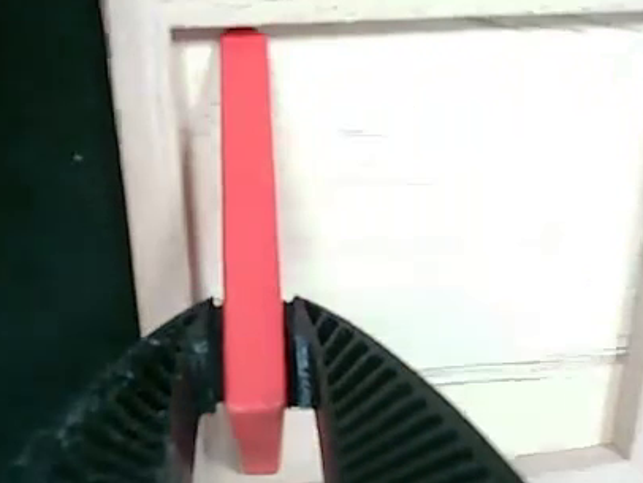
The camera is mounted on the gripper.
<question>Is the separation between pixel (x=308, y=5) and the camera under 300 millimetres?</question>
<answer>Yes</answer>
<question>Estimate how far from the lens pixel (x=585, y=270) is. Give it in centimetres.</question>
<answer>Around 16.0 centimetres</answer>
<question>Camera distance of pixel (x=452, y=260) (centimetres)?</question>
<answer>Around 15.2 centimetres</answer>
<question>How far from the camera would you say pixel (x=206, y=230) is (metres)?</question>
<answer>Around 0.138 metres</answer>
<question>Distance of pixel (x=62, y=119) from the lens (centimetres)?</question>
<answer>Around 12.7 centimetres</answer>
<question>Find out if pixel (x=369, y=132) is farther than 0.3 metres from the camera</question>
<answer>No</answer>
